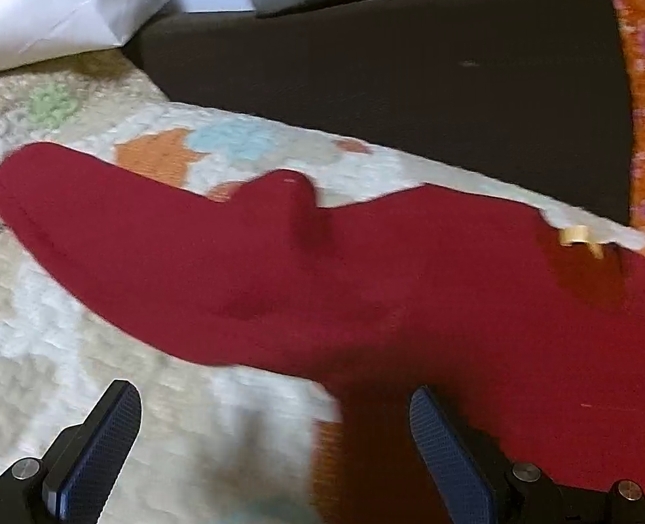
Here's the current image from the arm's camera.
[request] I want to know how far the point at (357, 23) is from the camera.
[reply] 36.4 cm
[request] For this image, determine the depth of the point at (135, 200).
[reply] 28.1 cm
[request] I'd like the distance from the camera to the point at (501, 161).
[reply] 40.3 cm
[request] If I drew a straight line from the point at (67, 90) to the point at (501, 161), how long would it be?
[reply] 51.6 cm
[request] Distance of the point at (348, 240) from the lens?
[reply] 27.3 cm
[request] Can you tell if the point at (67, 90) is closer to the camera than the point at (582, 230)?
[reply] no
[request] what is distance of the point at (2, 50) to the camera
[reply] 31.0 cm
